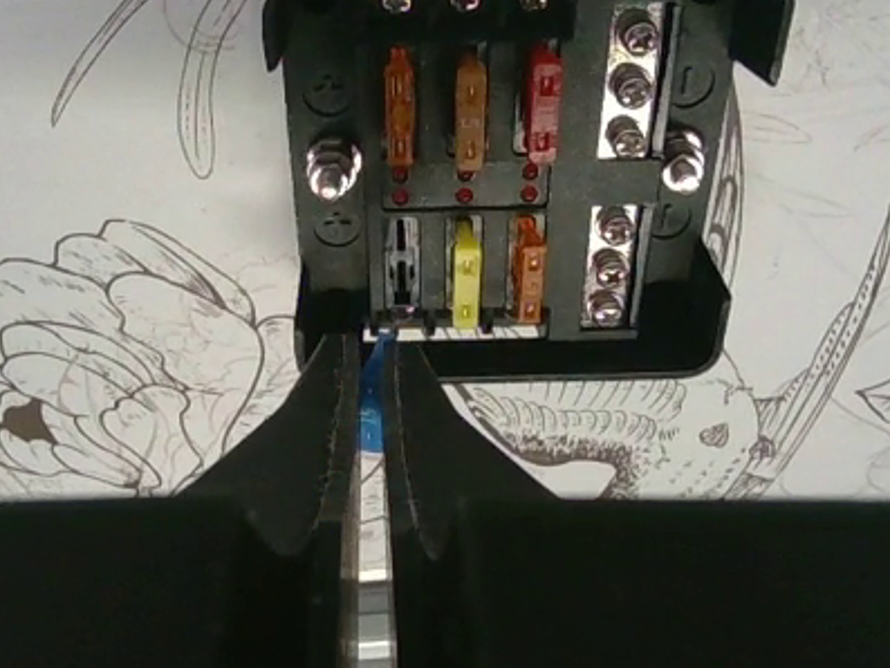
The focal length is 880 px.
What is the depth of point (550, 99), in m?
0.157
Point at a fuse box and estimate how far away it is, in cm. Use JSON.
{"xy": [505, 101], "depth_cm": 16.4}
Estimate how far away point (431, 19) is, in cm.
15.7
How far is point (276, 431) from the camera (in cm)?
9.9
